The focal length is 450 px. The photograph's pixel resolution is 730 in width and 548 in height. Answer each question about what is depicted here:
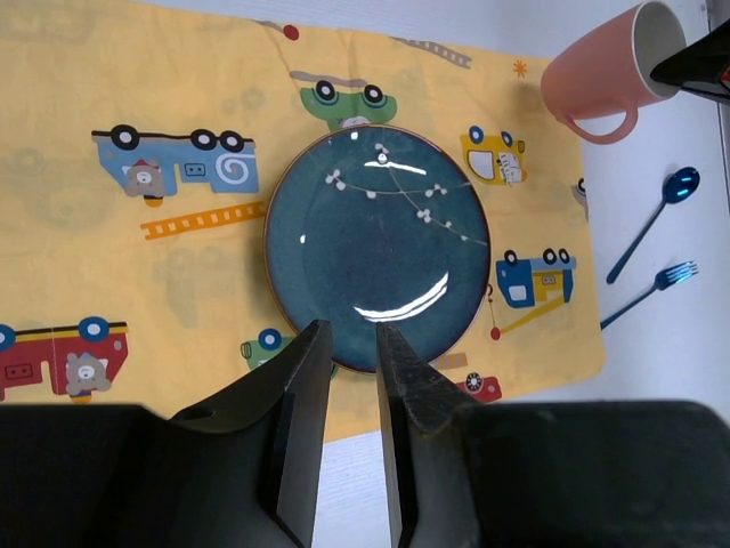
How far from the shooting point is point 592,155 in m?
0.529

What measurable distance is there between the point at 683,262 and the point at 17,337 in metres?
0.721

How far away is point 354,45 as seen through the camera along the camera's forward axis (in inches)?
16.06

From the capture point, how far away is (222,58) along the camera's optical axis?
36.0 cm

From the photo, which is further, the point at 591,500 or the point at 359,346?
the point at 359,346

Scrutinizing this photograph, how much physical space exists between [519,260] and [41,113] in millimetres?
433

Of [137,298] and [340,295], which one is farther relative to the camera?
[340,295]

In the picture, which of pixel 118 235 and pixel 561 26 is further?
pixel 561 26

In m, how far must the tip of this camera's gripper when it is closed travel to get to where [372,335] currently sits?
0.239

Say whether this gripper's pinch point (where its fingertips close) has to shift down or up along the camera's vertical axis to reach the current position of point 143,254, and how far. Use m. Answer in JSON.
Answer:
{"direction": "up", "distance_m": 0.036}

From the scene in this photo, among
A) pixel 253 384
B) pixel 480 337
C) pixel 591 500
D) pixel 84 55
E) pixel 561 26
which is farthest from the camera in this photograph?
pixel 561 26

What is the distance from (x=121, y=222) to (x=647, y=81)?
453mm

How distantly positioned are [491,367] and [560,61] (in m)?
0.303

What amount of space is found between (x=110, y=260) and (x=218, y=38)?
0.198 meters

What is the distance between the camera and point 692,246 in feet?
1.971

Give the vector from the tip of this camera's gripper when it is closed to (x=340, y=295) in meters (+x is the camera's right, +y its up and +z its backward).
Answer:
(-0.018, 0.004, -0.233)

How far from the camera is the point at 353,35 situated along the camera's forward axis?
0.408m

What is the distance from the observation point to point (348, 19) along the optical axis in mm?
407

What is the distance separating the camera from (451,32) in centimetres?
45.3

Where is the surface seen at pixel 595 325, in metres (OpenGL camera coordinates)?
(0.265, -0.053, -0.516)

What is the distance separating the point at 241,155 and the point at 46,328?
188 millimetres

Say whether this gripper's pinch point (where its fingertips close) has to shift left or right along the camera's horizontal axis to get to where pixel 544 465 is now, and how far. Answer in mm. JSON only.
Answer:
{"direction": "right", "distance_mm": 18}

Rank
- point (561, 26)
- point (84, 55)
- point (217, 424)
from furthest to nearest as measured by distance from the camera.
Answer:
point (561, 26) → point (84, 55) → point (217, 424)

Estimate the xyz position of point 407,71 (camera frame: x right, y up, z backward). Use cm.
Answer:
(3.8, 20.1, -42.8)

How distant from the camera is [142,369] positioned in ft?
1.072

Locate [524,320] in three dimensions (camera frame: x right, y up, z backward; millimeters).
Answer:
(165, -42, -471)

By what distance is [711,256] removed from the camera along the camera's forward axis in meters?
0.617
